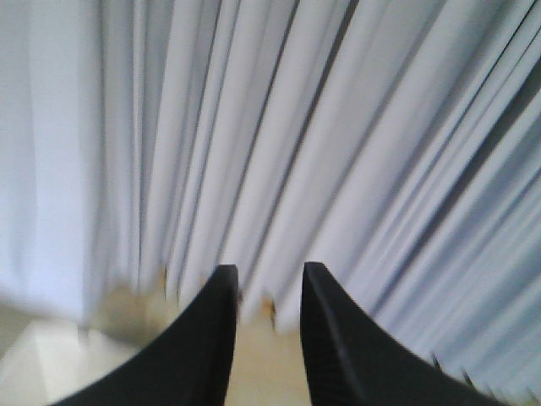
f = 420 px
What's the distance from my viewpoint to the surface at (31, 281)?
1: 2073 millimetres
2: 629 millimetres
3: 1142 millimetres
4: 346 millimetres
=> 3
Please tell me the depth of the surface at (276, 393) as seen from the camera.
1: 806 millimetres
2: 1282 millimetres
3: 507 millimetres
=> 2
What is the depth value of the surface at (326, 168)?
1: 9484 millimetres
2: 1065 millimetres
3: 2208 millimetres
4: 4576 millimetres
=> 2
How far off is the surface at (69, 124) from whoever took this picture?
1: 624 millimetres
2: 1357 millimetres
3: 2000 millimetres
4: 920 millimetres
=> 4
